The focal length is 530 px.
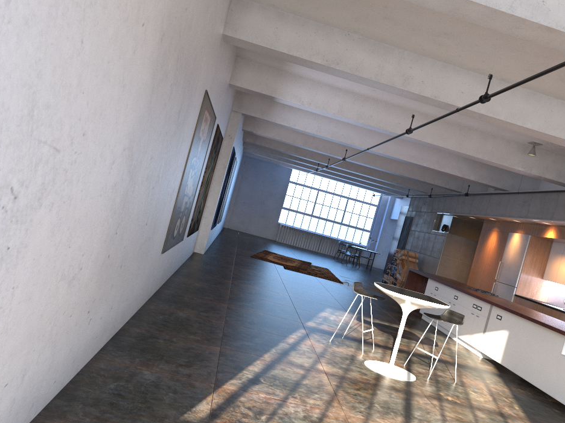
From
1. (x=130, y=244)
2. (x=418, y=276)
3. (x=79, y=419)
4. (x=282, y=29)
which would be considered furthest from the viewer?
(x=418, y=276)

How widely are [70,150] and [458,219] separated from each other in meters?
14.7

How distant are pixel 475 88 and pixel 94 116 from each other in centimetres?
579

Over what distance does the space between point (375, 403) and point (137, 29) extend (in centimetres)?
372

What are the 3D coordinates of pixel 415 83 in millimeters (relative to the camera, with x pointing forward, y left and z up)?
(7059, -1766, 1703)

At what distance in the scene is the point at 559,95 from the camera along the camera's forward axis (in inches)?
278

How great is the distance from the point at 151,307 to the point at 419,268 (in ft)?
40.5

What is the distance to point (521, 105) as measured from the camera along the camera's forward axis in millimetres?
7171

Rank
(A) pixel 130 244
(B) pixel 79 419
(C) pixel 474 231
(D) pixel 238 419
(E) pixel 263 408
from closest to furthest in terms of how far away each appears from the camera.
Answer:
(B) pixel 79 419
(D) pixel 238 419
(E) pixel 263 408
(A) pixel 130 244
(C) pixel 474 231

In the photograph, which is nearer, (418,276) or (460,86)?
(460,86)

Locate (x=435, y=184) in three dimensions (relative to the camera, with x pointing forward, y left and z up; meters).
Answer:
(16.00, -4.63, 0.83)

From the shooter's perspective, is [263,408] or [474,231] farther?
[474,231]

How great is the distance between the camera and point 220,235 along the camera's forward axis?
19.7m

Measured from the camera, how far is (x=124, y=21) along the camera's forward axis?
274 centimetres

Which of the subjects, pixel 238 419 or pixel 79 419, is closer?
pixel 79 419

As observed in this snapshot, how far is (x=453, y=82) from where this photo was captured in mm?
7095

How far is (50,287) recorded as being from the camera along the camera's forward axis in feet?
8.91

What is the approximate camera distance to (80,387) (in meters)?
3.61

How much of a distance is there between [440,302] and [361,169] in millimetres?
12888

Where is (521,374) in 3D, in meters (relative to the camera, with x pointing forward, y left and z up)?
(7.37, -3.37, -2.30)

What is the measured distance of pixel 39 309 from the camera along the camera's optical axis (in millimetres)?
2639

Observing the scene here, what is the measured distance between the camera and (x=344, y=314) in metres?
9.39

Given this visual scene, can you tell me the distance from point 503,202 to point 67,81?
39.9ft
